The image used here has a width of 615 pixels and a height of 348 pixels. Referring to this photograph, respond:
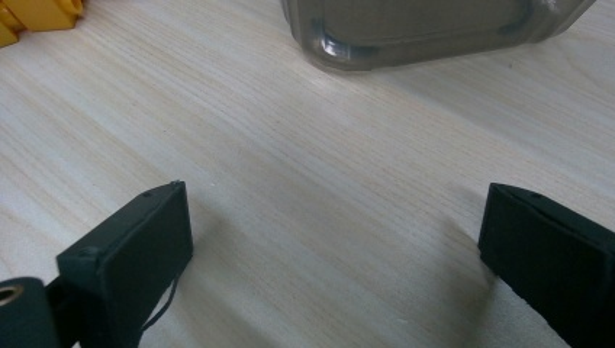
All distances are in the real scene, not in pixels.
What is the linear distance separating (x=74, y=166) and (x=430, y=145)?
0.13 meters

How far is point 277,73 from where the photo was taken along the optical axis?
5.21 inches

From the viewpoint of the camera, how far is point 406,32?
0.14m

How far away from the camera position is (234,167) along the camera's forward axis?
0.366 ft

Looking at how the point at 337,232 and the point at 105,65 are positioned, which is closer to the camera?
the point at 337,232

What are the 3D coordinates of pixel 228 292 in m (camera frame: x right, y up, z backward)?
(-0.023, -0.035, -0.093)

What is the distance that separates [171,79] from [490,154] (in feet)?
0.42

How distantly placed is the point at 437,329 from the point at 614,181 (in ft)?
0.28

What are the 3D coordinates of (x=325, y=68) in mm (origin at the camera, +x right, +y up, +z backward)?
(8, 44, -133)

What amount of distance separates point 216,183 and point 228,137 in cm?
1.9

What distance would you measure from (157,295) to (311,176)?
60 mm

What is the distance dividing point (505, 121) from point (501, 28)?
0.05 m

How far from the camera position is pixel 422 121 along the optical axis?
4.76 inches

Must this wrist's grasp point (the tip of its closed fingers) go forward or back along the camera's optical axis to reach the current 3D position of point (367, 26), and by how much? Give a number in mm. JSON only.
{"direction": "forward", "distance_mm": 31}

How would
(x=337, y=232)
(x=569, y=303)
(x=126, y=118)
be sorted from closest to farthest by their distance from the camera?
(x=569, y=303) → (x=337, y=232) → (x=126, y=118)

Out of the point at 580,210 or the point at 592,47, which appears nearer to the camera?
the point at 580,210

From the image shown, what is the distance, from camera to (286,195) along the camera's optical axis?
107 millimetres

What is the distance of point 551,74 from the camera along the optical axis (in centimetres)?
13.2

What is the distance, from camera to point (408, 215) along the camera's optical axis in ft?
0.34

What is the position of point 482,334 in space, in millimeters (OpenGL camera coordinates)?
(49, -45, -87)

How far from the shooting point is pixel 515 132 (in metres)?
0.12

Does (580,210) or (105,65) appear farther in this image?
(105,65)

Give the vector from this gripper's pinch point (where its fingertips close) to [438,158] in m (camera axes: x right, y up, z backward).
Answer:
(0.039, 0.012, -0.001)

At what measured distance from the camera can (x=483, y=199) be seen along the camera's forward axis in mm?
106

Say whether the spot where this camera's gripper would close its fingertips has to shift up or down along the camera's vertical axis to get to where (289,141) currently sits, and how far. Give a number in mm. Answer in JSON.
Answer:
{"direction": "up", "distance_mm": 18}

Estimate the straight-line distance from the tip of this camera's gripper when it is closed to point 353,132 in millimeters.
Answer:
24

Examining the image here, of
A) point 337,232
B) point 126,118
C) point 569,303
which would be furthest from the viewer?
point 126,118
